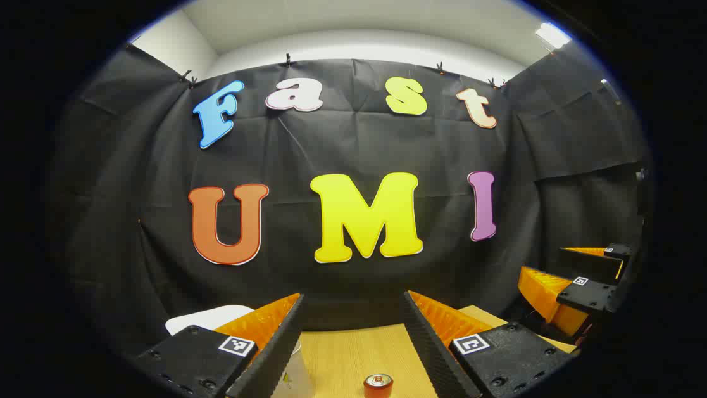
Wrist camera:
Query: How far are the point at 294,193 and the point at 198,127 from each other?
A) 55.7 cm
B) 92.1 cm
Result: A
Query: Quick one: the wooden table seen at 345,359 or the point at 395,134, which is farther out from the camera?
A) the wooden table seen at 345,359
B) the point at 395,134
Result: B
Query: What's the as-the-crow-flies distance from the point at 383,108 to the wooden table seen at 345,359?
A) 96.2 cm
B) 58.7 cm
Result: A
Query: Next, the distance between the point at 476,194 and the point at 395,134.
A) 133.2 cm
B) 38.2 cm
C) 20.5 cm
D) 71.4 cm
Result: B
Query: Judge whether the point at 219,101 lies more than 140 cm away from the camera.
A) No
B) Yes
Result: A
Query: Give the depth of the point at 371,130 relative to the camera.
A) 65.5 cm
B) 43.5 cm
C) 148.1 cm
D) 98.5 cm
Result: A
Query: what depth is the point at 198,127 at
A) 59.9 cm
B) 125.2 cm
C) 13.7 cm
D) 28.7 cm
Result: A
